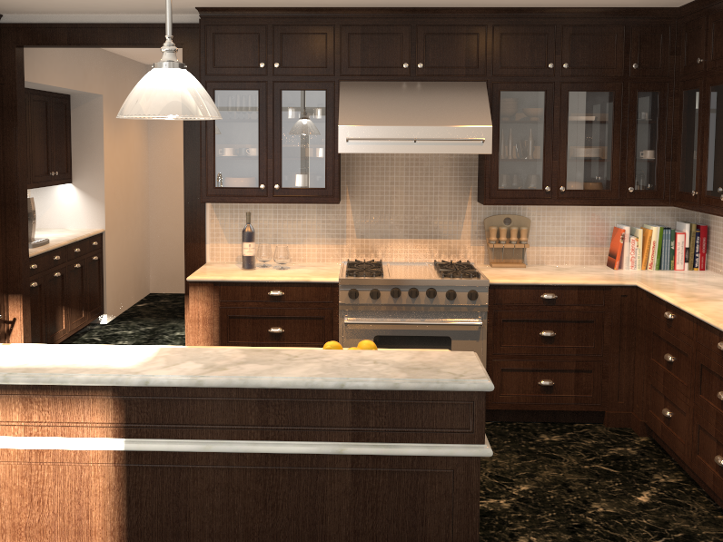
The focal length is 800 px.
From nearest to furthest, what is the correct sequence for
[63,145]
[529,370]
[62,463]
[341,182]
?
[62,463]
[529,370]
[341,182]
[63,145]

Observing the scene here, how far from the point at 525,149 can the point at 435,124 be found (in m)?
0.69

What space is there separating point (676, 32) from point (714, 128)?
32.5 inches

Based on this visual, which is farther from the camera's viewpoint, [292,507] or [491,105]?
[491,105]

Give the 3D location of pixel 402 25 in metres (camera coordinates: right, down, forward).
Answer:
(0.26, -1.55, 4.99)

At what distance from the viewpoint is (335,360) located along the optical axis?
240 cm

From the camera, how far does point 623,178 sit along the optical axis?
5140 mm

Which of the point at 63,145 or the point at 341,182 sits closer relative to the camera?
the point at 341,182

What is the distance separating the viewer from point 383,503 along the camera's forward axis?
2308 millimetres

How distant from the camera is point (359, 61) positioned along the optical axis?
5.04m

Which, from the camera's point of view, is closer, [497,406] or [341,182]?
[497,406]

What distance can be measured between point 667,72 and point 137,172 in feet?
18.3

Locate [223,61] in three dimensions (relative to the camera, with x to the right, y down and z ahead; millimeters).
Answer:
(-883, -1345, 5038)

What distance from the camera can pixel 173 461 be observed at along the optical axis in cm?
228

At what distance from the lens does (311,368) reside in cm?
233

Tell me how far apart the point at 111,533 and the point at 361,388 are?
0.83m

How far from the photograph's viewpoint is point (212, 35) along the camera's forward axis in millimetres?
5009

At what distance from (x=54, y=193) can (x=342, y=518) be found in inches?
238

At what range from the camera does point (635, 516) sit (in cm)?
390

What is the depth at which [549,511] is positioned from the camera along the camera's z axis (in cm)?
393

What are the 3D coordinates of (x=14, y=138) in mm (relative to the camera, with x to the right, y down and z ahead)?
(-2386, -910, 5404)

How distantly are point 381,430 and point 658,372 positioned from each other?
2.88m

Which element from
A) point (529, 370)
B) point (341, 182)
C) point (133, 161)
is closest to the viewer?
point (529, 370)
